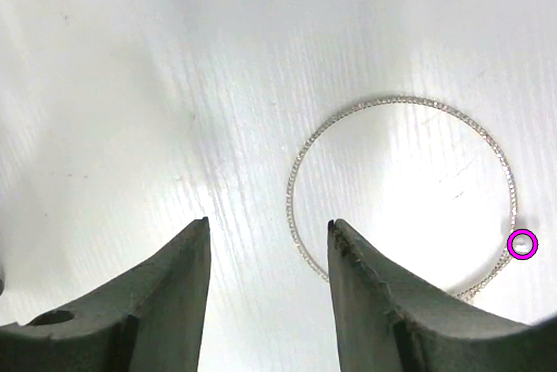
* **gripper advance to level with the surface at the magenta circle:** 1.1 inches.
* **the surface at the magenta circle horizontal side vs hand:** Right.
